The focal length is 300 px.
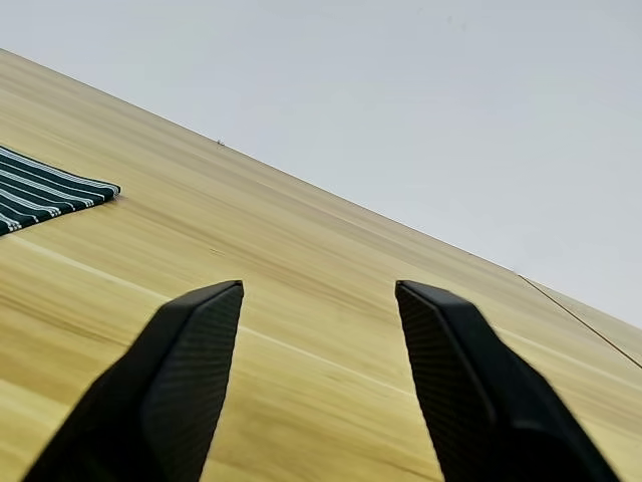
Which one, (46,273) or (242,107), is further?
(242,107)

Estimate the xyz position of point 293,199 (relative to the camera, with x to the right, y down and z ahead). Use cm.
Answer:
(-4.5, -10.2, 50.7)

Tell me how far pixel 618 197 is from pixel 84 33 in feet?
3.727

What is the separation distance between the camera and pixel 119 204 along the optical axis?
0.277 m

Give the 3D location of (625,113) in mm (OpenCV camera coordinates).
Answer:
(579, -278, 565)

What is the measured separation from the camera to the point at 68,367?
134mm

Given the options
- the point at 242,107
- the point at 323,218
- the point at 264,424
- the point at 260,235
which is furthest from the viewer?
the point at 242,107

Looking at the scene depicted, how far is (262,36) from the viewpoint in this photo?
57.5 centimetres

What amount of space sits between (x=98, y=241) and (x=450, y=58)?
2.056 ft

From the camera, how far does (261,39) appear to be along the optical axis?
0.577 m

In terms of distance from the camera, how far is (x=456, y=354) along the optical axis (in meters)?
0.062

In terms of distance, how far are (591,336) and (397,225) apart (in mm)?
377

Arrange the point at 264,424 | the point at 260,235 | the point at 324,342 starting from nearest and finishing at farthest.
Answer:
the point at 264,424 < the point at 324,342 < the point at 260,235

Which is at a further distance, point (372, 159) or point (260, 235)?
point (372, 159)

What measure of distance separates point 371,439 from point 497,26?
688 millimetres

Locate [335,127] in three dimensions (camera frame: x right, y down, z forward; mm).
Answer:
(31, -270, 616)

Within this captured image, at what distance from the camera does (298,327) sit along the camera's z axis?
0.223m

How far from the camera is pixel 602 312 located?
70.5cm

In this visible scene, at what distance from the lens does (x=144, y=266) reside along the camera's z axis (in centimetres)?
21.5

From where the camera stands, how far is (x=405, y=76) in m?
0.568

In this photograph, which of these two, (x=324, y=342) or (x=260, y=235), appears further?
(x=260, y=235)

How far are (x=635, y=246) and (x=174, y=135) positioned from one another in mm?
974

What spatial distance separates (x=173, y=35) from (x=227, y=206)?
1.532 feet
